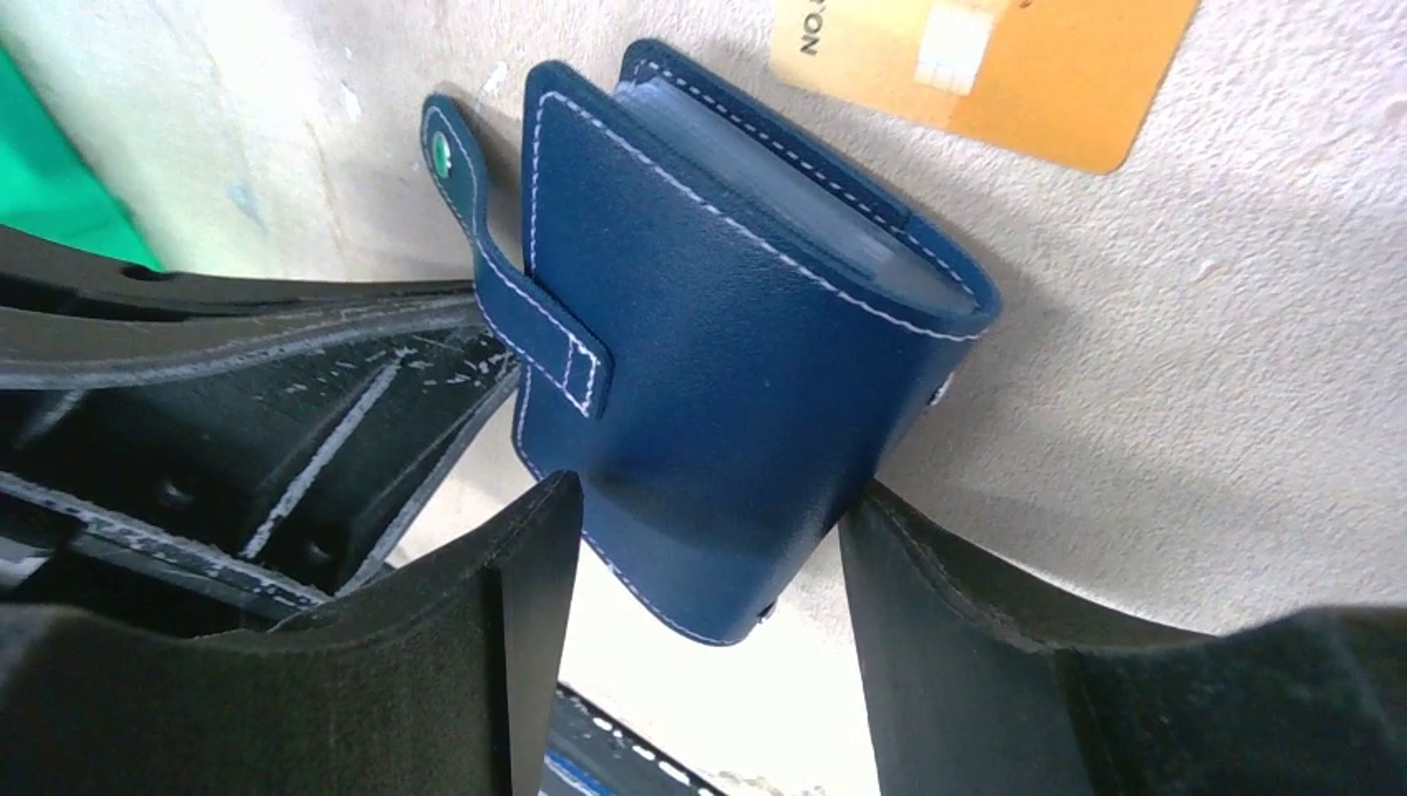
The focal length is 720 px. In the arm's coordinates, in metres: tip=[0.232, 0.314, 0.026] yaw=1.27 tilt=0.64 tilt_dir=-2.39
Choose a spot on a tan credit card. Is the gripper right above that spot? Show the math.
Tan credit card: at (1022, 73)
Where the gripper would land: (709, 483)
Offset right in the picture ≈ 0.042 m
Offset up in the picture ≈ 0.080 m
Picture right, in the arm's axes = (cos(yaw), sin(yaw)) = (cos(1.27), sin(1.27)) = (0.296, 0.955)
Picture up, in the arm's axes = (-sin(yaw), cos(yaw)) = (-0.955, 0.296)
Move = offset right × picture right + offset up × picture up = 0.042 × (0.296, 0.955) + 0.080 × (-0.955, 0.296) = (-0.064, 0.064) m
Goal = tip + move = (0.232, 0.314) + (-0.064, 0.064) = (0.168, 0.378) m
Length of the move = √((-0.064)² + 0.064²) = 0.091 m
Lined up (within 0.02 m)? 0.091 ≥ 0.02, so no
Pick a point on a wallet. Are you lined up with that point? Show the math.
Wallet: at (740, 314)
Where the gripper would land: (709, 483)
Offset right in the picture ≈ 0.016 m
Offset up in the picture ≈ 0.049 m
Picture right, in the arm's axes = (cos(yaw), sin(yaw)) = (cos(1.27), sin(1.27)) = (0.296, 0.955)
Picture up, in the arm's axes = (-sin(yaw), cos(yaw)) = (-0.955, 0.296)
Move = offset right × picture right + offset up × picture up = 0.016 × (0.296, 0.955) + 0.049 × (-0.955, 0.296) = (-0.042, 0.030) m
Goal = tip + move = (0.232, 0.314) + (-0.042, 0.030) = (0.190, 0.344) m
Length of the move = √((-0.042)² + 0.030²) = 0.052 m
Lined up (within 0.02 m)? 0.052 ≥ 0.02, so no
